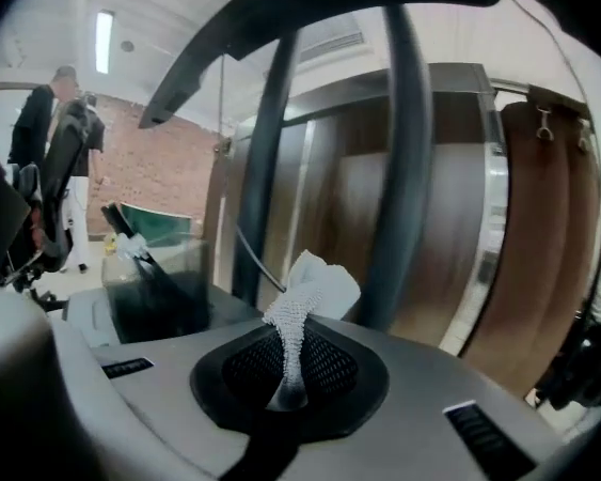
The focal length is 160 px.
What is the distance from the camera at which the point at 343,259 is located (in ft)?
1.03

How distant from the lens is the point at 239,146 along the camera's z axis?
0.53 m

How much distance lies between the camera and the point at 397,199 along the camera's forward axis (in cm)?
15.2

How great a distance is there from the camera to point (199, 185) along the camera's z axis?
3172 mm

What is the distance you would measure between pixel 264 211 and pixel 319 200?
0.474ft

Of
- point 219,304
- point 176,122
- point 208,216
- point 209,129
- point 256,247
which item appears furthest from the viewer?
point 209,129

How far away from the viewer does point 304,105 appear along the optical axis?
1.139ft

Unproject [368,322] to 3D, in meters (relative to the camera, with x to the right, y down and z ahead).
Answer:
(0.083, 0.100, 0.178)

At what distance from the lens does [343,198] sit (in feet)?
1.02

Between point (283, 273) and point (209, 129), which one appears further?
point (209, 129)

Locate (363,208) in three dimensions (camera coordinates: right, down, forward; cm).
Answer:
(11.8, -5.8, 28.7)

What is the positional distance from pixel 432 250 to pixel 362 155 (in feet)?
0.70

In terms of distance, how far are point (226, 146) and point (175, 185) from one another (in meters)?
3.25

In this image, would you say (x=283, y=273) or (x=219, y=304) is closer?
(x=219, y=304)

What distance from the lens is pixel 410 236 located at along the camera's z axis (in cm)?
14.9

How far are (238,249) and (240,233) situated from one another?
0.095ft

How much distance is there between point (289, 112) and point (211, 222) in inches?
24.63

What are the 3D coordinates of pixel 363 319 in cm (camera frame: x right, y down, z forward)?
(7.7, 9.7, 18.2)

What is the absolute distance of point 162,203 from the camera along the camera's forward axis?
2.66 metres

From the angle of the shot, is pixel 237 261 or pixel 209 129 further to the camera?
pixel 209 129

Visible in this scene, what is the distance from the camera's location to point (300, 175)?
37.0 cm

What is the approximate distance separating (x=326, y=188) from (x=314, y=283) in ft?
0.85

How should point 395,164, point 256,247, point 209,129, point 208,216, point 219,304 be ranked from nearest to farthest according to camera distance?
point 395,164, point 219,304, point 256,247, point 208,216, point 209,129
